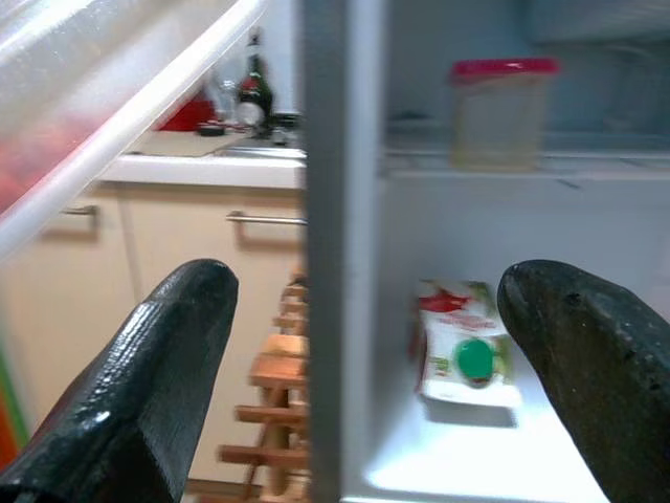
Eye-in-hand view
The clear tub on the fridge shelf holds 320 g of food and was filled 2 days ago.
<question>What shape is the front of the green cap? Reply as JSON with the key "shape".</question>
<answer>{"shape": "round"}</answer>
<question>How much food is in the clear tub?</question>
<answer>320 g</answer>
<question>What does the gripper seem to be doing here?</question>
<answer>It seems to be reaching into an open fridge, probably to pick up or put down a carton.</answer>
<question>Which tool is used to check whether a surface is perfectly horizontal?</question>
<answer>A spirit level</answer>
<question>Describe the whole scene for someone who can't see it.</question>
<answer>Two dark gripper fingers frame the view of an open fridge in a kitchen. Inside the fridge are a carton and, on a shelf above it, a clear tub with a reddish-pink lid. To the left, beyond the fridge's edge, are pale cabinets, a countertop with a dark bottle on it, and a wooden slatted rack.</answer>
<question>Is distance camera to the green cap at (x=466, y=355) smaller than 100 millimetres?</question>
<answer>no</answer>
